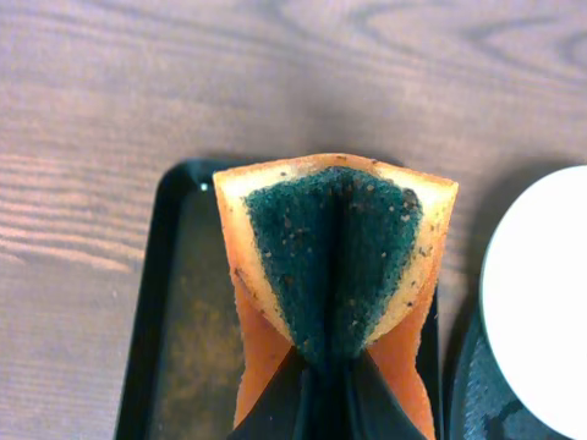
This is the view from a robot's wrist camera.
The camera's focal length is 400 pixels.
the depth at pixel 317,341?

approximately 8 cm

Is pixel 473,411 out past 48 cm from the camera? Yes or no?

no

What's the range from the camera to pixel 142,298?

approximately 25 cm

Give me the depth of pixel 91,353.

approximately 28 cm

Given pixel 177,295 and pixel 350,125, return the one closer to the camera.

pixel 177,295

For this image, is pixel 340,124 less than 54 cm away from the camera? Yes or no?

yes

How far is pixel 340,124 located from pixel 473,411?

approximately 24 cm

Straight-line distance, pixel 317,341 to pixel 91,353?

approximately 25 cm

